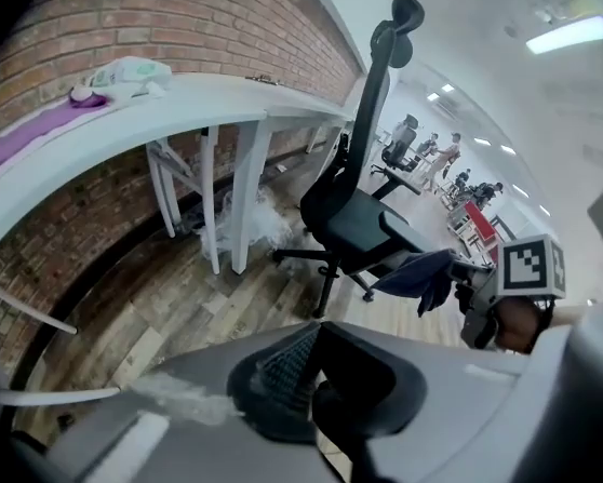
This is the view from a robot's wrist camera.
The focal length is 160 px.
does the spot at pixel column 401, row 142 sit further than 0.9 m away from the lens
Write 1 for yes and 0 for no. 1
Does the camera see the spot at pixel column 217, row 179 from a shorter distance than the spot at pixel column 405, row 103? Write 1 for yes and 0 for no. 1
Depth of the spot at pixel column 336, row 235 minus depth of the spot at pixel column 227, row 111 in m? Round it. approx. 0.36 m
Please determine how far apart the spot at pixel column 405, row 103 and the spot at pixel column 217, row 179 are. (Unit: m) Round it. approx. 6.25 m
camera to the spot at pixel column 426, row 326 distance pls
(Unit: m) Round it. approx. 0.96 m
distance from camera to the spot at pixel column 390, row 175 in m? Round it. approx. 0.74 m
